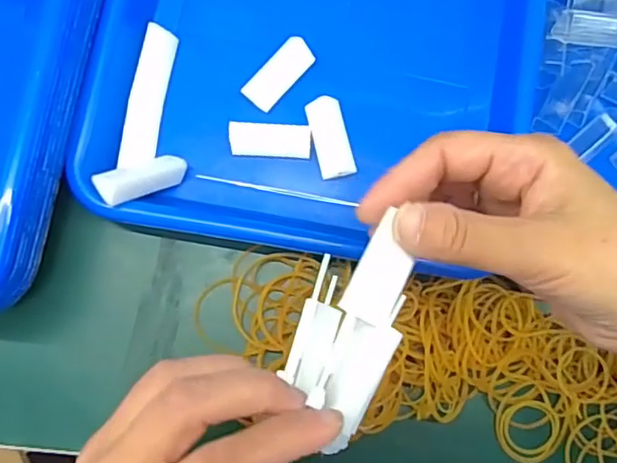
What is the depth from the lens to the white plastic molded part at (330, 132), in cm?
33.7
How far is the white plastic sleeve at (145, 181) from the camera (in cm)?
30.9
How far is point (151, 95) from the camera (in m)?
0.321
